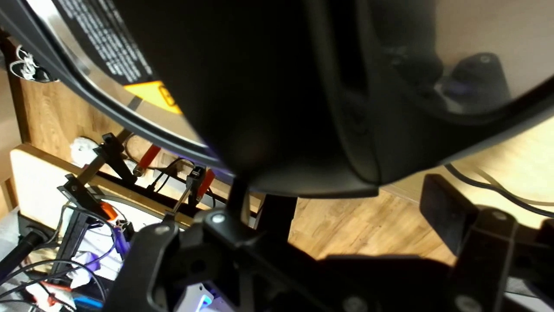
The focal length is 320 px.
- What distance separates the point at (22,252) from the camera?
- 64.6 cm
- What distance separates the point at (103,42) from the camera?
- 11.0 cm
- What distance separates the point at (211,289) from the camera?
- 61.6 cm
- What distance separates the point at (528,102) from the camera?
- 9.9 cm
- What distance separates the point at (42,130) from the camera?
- 170.2 cm
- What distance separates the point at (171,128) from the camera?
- 13.3 cm
